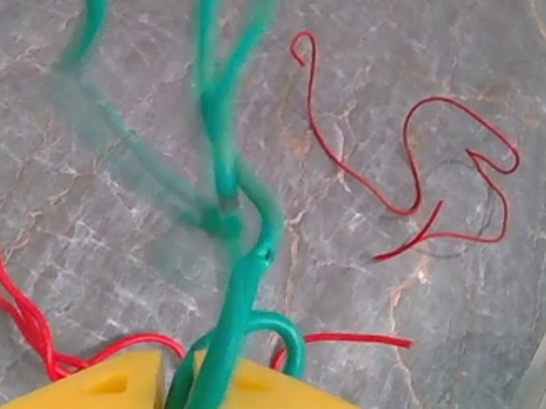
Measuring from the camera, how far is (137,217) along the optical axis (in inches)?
10.82

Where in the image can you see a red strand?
[19, 309]

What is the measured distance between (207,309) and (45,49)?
13.4 cm

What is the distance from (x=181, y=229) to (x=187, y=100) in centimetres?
6.6

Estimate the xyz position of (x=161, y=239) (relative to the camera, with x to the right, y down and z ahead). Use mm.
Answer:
(-48, 15, 277)

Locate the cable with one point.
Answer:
(209, 75)

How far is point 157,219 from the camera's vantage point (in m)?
0.280

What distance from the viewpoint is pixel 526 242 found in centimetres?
42.0

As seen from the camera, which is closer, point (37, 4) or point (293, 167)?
point (37, 4)

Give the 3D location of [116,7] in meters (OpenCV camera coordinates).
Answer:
(-0.076, -0.096, 0.307)

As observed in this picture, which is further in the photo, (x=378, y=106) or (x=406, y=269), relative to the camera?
(x=378, y=106)

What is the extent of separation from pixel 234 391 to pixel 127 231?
0.645ft

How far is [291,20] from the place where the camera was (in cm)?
37.6

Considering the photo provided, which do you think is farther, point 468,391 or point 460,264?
point 460,264

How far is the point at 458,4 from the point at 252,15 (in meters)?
0.194

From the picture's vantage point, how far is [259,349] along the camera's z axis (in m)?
0.287

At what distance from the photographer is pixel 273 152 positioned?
33.2 centimetres

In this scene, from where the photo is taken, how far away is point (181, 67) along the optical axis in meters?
0.317

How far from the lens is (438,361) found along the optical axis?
1.124 feet
